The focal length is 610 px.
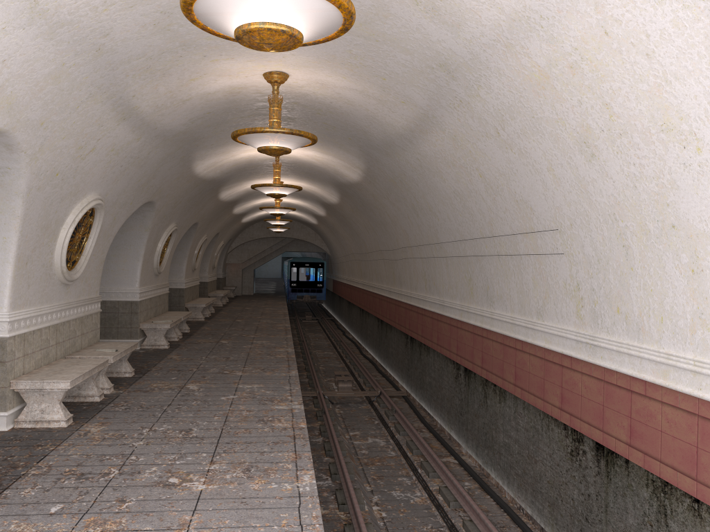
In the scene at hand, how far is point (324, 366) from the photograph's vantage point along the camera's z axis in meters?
17.6

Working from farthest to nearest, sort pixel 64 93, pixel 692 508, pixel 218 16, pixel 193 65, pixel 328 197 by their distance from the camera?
pixel 328 197 > pixel 193 65 > pixel 64 93 > pixel 692 508 > pixel 218 16

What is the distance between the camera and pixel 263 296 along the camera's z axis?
3168 centimetres

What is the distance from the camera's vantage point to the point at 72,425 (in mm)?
6640

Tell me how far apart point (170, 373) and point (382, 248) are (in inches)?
285

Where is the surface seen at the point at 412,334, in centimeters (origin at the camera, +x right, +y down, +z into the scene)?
(121, 143, 1283)

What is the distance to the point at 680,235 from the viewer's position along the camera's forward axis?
13.4ft

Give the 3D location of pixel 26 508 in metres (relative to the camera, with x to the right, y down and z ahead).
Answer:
(-2.36, 1.75, 4.42)

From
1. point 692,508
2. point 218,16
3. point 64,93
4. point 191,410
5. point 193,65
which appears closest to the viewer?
point 218,16

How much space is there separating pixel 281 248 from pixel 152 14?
94.1 feet

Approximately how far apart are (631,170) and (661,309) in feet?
3.40

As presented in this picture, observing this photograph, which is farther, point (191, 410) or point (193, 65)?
point (191, 410)

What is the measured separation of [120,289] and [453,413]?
274 inches

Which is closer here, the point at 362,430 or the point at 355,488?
the point at 355,488

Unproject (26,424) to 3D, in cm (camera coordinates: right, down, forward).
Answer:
(-349, 169, 652)

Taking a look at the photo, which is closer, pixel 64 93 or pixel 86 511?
pixel 86 511

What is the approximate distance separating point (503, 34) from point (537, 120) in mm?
906

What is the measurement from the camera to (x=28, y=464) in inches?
211

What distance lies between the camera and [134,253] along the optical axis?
12.3 m

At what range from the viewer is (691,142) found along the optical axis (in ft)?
12.0

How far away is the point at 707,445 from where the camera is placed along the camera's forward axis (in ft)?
13.1

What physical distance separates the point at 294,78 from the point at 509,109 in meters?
2.99

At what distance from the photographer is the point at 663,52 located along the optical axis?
3439 mm
